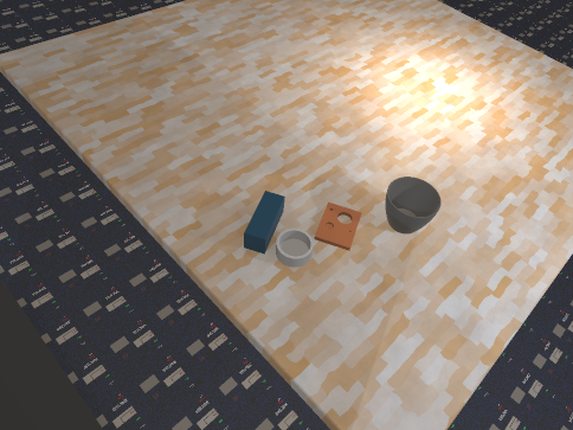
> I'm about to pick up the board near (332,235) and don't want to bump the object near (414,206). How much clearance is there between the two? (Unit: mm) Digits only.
45
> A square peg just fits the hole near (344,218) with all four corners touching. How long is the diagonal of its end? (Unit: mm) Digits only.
29
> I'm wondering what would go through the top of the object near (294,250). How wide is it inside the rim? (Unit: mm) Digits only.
54
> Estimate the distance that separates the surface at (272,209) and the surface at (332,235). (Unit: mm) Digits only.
117
